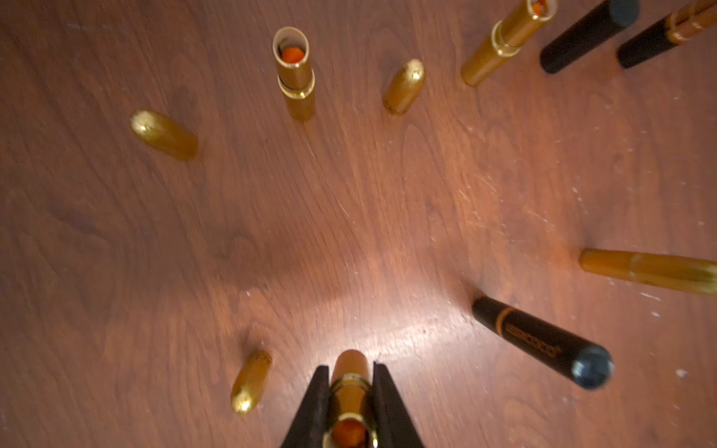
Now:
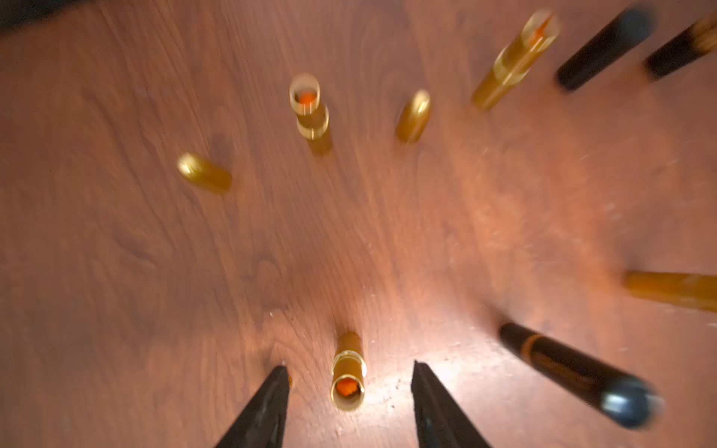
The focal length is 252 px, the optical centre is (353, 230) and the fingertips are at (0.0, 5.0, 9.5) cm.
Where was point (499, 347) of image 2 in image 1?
[472, 319]
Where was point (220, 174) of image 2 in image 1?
[185, 137]
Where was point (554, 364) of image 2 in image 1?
[523, 335]
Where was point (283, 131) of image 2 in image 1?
[258, 90]
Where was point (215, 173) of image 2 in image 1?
[178, 136]
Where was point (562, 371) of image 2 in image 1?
[531, 340]
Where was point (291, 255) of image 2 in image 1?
[269, 232]
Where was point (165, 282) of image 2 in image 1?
[121, 261]
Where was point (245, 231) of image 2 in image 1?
[215, 204]
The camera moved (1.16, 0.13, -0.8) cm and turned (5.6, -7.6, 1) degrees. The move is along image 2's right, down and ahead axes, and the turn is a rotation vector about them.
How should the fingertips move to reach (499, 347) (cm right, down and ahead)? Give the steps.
Match in image 1: (472, 319)
Lens distortion: small
Without the rotation = (472, 319) rotated by (-5.6, 7.6, -1) degrees = (524, 354)
Disparity in x = 524 - 499 = 25 px
Pixels from centre = 524 - 353 = 171 px
Depth = (focal length · move right - pixels from centre · move ahead) / disparity = (252 · 1.16 - 171 · (-0.8)) / 25 = (292.32 - (-136.8)) / 25 = 429.12 / 25 = 17.2 cm
Right of the camera ≈ 10.0 cm
Down from the camera ≈ 7.4 cm
Offset = (right, down, depth) - fingertips = (10.0, 7.4, 17.2) - (0.0, 5.0, 9.5) = (10.0, 2.4, 7.7) cm
Between the fingers? no
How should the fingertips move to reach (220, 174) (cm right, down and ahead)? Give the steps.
Match in image 1: (185, 137)
Lens distortion: small, but non-square pixels can throw off triangulation
Estimated depth ≈ 17.7 cm
Right of the camera ≈ -9.3 cm
Down from the camera ≈ -3.7 cm
Offset = (right, down, depth) - fingertips = (-9.3, -3.7, 17.7) - (0.0, 5.0, 9.5) = (-9.3, -8.7, 8.2) cm
Between the fingers? no
